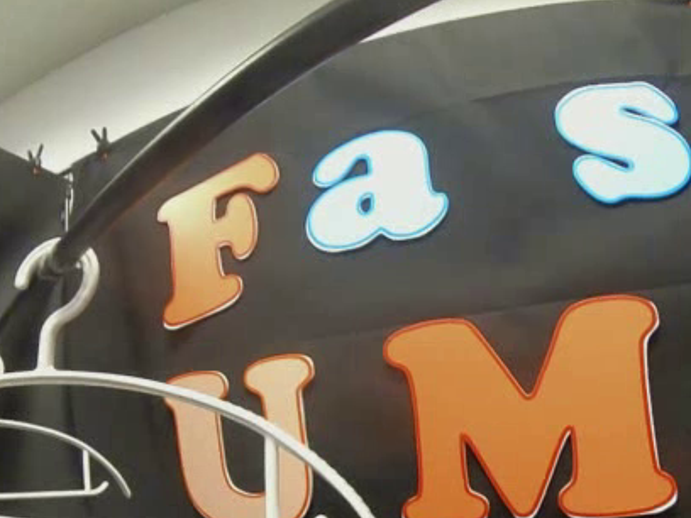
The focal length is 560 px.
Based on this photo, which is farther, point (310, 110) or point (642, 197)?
point (310, 110)

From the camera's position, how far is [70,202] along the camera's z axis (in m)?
1.241

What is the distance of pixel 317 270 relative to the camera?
33.19 inches

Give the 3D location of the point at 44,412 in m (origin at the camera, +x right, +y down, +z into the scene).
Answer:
(-0.432, 0.219, 0.656)

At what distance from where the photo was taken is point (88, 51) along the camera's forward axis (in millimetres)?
2008

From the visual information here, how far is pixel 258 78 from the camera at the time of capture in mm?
194

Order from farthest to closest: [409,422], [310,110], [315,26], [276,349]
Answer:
[310,110] → [276,349] → [409,422] → [315,26]

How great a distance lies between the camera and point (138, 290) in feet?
3.184

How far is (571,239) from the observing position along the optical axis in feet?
2.313

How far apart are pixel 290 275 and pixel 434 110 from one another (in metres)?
0.403

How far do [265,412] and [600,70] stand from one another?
0.840 m

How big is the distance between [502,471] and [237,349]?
1.498 feet

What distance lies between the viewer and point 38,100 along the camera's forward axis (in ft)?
6.482

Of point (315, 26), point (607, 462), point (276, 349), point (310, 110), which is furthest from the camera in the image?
point (310, 110)

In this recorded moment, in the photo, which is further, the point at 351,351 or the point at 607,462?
the point at 351,351

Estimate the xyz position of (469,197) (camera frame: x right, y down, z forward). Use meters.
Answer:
(0.183, -0.111, 0.799)

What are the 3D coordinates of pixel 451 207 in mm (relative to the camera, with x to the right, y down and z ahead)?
(156, -92, 803)

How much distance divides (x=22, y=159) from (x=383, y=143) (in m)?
0.886

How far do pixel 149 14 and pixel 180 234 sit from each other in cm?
159.8

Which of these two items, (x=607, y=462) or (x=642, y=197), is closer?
(x=607, y=462)

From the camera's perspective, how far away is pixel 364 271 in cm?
80.9

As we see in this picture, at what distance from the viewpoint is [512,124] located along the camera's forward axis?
32.58 inches

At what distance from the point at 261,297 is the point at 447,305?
0.303 meters
